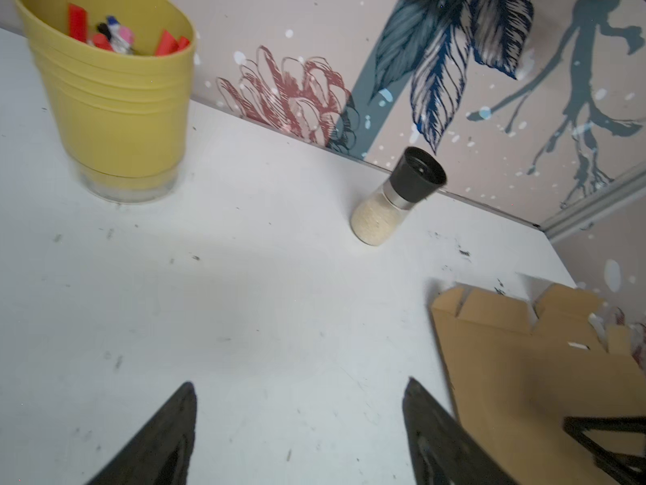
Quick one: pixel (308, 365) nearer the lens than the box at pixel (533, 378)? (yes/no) yes
